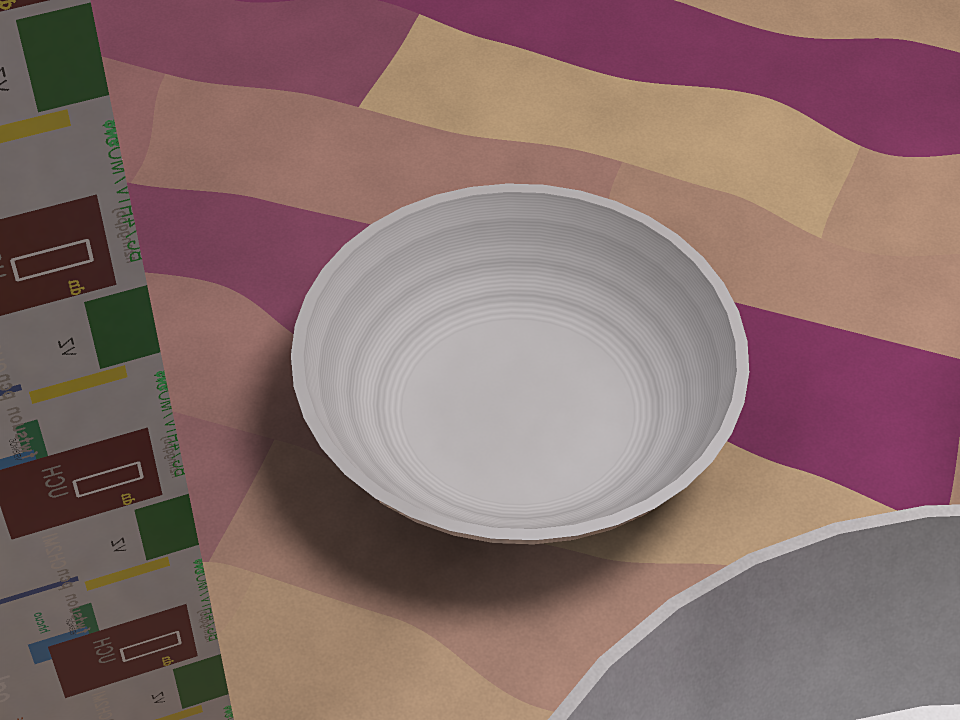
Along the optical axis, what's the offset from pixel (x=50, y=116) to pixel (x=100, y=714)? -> Roughly 11.7 centimeters farther from the camera.
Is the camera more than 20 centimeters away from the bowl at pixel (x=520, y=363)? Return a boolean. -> true
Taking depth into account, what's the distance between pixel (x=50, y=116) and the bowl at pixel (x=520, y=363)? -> I'd say 24.9 centimeters.
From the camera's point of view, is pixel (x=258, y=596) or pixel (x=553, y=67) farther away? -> I think pixel (x=553, y=67).
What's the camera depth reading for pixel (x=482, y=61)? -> Depth: 56.8 centimeters.
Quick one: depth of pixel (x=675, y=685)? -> 40.0 centimeters from the camera.
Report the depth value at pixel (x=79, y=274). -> 27.7 centimeters or so.
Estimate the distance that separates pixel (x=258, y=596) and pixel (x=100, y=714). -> Best guess: 8.4 centimeters.
